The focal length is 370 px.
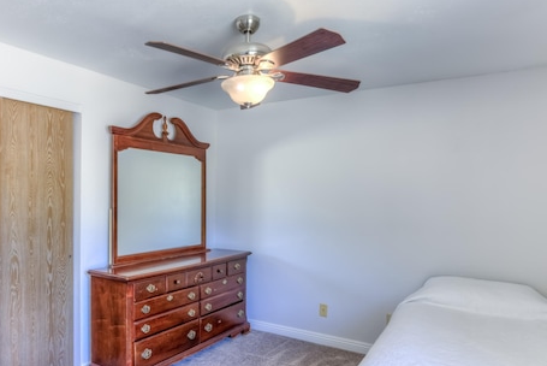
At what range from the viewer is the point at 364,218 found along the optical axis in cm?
325

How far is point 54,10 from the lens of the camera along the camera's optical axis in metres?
1.91

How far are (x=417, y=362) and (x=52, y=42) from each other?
2662mm

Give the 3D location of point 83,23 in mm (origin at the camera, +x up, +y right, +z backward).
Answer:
(872, -1048, -2061)

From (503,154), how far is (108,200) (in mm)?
3023

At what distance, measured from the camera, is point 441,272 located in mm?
2943

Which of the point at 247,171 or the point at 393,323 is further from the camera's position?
the point at 247,171

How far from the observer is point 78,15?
1.97 m

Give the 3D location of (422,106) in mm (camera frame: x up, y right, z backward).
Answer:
(607, 1194, -3095)

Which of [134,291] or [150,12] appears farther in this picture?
[134,291]

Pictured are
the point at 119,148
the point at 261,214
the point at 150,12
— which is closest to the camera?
the point at 150,12

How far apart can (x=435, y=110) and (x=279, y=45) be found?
1.47 metres

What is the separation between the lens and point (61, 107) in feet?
8.75

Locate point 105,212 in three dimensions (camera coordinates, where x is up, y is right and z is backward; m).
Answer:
(-0.24, -1.35, -2.92)

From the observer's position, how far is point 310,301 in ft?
11.3

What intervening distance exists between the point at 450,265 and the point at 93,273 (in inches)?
107

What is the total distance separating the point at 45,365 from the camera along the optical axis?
253 centimetres

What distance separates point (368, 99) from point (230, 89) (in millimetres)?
1803

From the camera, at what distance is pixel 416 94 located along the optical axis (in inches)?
123

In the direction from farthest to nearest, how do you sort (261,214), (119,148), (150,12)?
(261,214) > (119,148) > (150,12)

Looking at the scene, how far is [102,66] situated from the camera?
276 centimetres

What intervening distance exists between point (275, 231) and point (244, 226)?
1.22 ft

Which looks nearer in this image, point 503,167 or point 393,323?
point 393,323
